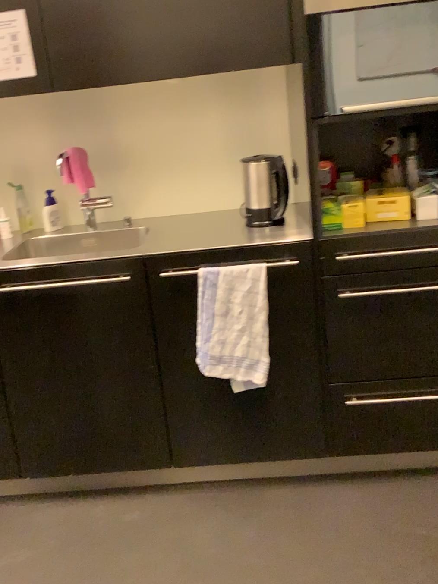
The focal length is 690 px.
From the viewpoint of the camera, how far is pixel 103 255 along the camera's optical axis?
2288 millimetres

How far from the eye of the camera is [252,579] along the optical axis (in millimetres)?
2052

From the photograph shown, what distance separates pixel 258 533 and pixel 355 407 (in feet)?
1.72

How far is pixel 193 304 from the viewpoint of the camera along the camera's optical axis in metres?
2.26

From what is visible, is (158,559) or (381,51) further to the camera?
(158,559)

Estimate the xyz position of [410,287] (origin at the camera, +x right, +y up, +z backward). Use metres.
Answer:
(0.62, 0.01, -2.24)

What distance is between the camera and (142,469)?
249 cm

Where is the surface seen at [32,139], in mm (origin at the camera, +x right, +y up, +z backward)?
(-756, 619, -2725)

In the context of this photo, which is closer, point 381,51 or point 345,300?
point 381,51

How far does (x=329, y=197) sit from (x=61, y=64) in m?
1.05

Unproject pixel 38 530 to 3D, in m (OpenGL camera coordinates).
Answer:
(-0.61, -0.81, -2.35)

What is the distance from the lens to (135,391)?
2.38 m

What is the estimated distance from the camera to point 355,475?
8.15 feet

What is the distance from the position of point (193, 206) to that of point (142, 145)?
32 centimetres

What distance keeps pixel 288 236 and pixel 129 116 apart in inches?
33.8

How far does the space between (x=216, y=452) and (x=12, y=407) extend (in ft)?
2.42

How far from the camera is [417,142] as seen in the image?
8.29 ft

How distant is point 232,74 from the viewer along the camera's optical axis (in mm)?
2578

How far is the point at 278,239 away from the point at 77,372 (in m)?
0.82

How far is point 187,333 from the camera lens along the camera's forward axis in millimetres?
2306
